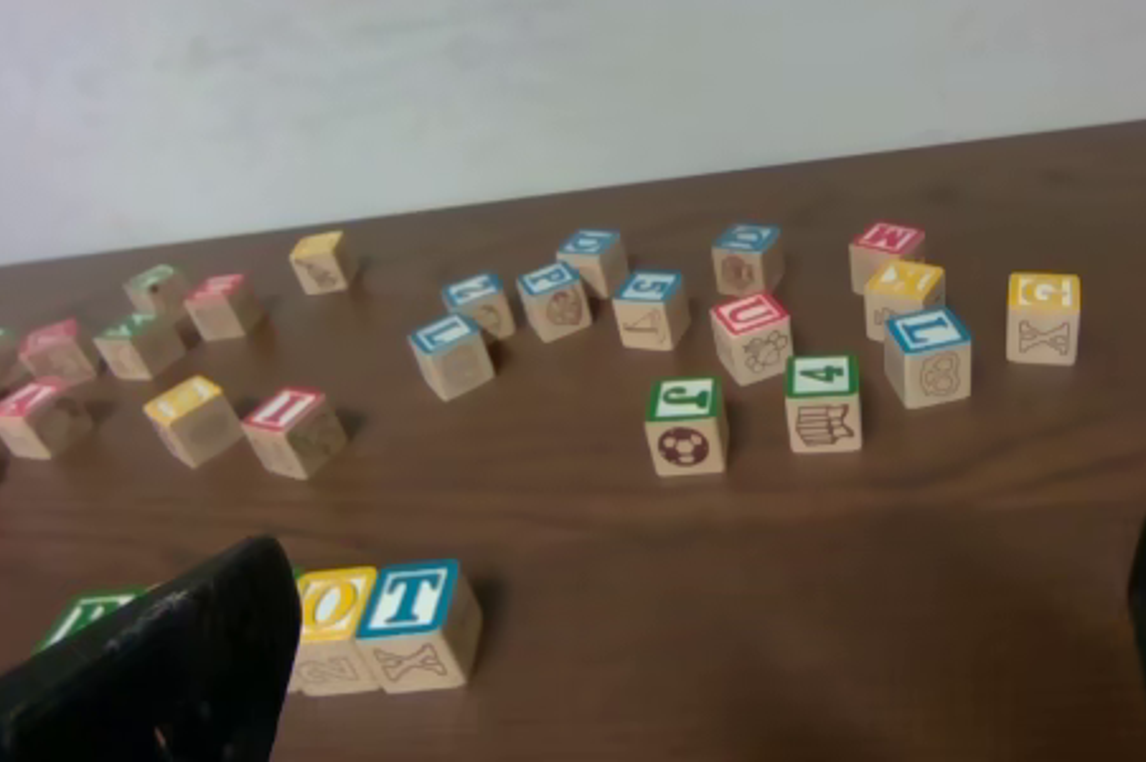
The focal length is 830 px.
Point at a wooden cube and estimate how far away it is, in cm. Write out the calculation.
Position in the image: (1043, 293)
Endpoints: (1042, 364), (1046, 275)
Span in the image = √((1046 − 1042)² + (364 − 275)²) = 89 px
Physical span ≈ 4.0 cm
Depth = focal length × physical span / span in the image = 830 × 4.0 / 89 = 37.3 cm
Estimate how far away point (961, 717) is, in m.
0.245
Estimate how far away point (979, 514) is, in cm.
30.9
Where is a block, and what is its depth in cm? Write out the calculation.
Position in the image: (423, 618)
Endpoints: (419, 565), (419, 689)
Span in the image = 689 − 565 = 124 px
Physical span ≈ 4.1 cm
Depth = focal length × physical span / span in the image = 830 × 4.1 / 124 = 27.4 cm
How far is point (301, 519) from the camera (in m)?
0.367
